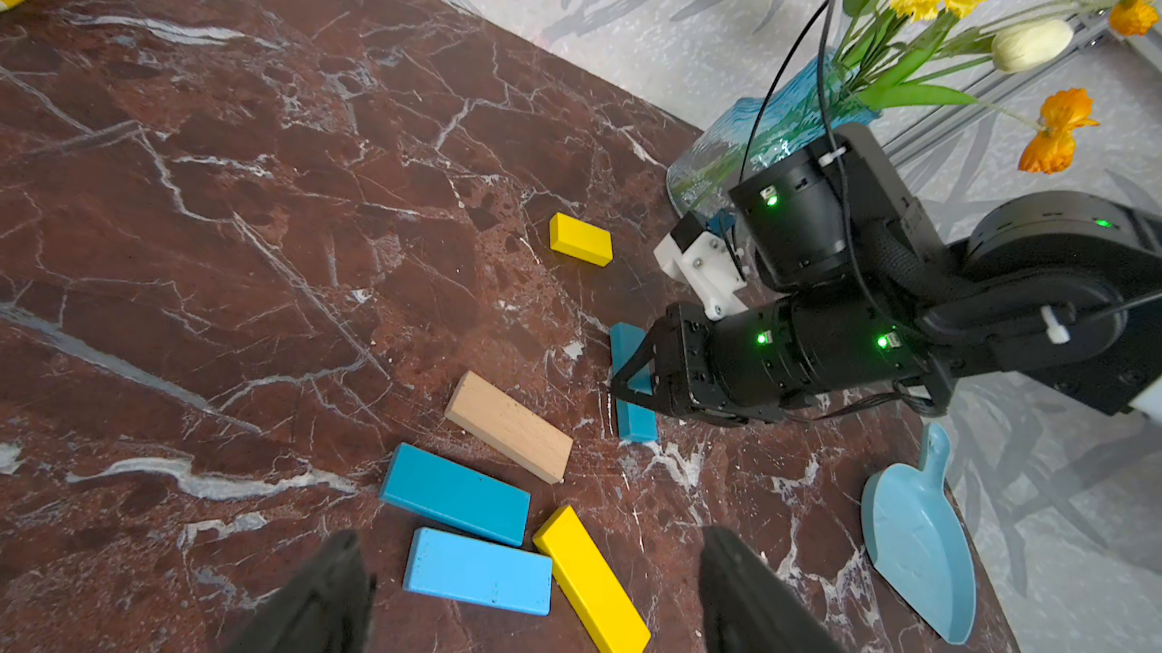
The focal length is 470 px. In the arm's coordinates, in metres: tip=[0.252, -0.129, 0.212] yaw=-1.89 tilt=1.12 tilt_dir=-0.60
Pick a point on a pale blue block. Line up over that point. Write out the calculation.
Pale blue block: at (461, 569)
Going straight down, the gripper lands at: (335, 587)
Error right in the image ≈ 0.063 m
Error up in the image ≈ 0.008 m
Image right, in the arm's axes = (cos(yaw), sin(yaw)) = (cos(-1.89), sin(-1.89)) = (-0.314, -0.949)
Image up, in the arm's axes = (-sin(yaw), cos(yaw)) = (0.949, -0.314)
Move = error right · image right + error up · image up = 0.063 · (-0.314, -0.949) + 0.008 · (0.949, -0.314) = (-0.012, -0.062) m
Target = tip + move = (0.252, -0.129) + (-0.012, -0.062) = (0.240, -0.191) m
Length of the move = √((-0.012)² + (-0.062)²) = 0.063 m
Already lined up (within 0.02 m)? 0.063 ≥ 0.02, so no
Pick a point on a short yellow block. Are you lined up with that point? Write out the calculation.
Short yellow block: at (583, 241)
Going straight down, the gripper lands at: (335, 587)
Error right in the image ≈ 0.161 m
Error up in the image ≈ 0.258 m
Image right, in the arm's axes = (cos(yaw), sin(yaw)) = (cos(-1.89), sin(-1.89)) = (-0.314, -0.949)
Image up, in the arm's axes = (-sin(yaw), cos(yaw)) = (0.949, -0.314)
Move = error right · image right + error up · image up = 0.161 · (-0.314, -0.949) + 0.258 · (0.949, -0.314) = (0.194, -0.234) m
Target = tip + move = (0.252, -0.129) + (0.194, -0.234) = (0.446, -0.363) m
Length of the move = √(0.194² + (-0.234)²) = 0.304 m
Lined up (within 0.02 m)? 0.304 ≥ 0.02, so no
